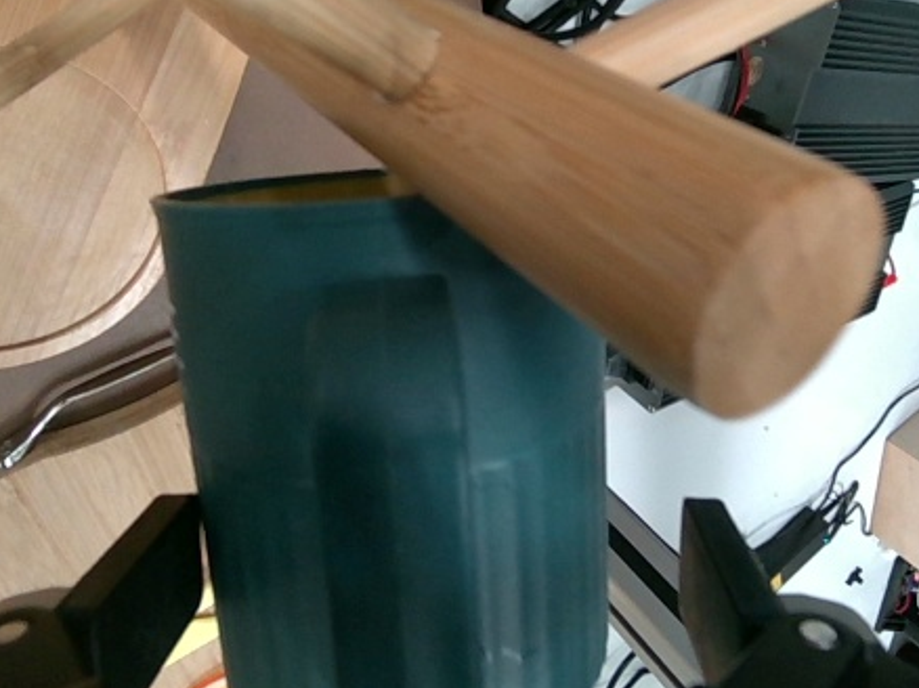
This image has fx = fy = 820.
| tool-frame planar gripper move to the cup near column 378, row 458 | left: 0.4 centimetres / up: 3.8 centimetres |
